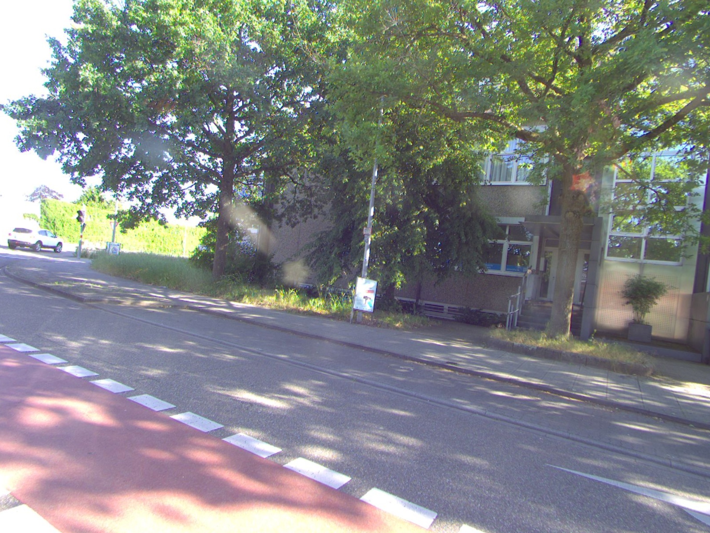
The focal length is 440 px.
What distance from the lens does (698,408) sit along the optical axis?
702 cm

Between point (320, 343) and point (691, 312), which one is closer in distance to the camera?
point (320, 343)

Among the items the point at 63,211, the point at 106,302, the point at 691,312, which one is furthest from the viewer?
the point at 63,211

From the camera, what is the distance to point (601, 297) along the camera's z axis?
16.9 m

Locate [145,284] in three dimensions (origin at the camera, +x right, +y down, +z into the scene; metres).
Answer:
(-7.76, 0.67, 16.07)

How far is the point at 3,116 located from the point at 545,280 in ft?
65.7

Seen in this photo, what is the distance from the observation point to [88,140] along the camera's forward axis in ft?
41.9

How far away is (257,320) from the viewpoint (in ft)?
35.7

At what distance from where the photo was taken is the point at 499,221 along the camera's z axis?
16.2m

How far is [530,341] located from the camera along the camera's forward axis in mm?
10371

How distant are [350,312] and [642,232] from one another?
11.7 meters

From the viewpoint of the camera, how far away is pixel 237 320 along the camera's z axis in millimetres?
10805

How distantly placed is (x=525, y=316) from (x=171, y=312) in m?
11.8

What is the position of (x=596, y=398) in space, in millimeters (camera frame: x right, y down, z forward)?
(3820, 2016, 6948)

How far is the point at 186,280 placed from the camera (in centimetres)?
1582

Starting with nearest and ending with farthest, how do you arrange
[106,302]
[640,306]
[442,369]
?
[442,369]
[106,302]
[640,306]

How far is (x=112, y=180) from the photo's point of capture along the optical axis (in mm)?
17498

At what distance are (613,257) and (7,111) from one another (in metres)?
22.0

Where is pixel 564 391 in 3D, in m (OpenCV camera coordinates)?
(3.43, 1.97, 7.18)

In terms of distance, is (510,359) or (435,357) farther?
(510,359)

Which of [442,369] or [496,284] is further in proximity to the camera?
[496,284]

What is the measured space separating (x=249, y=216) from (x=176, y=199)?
425cm

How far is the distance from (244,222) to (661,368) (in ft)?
70.9
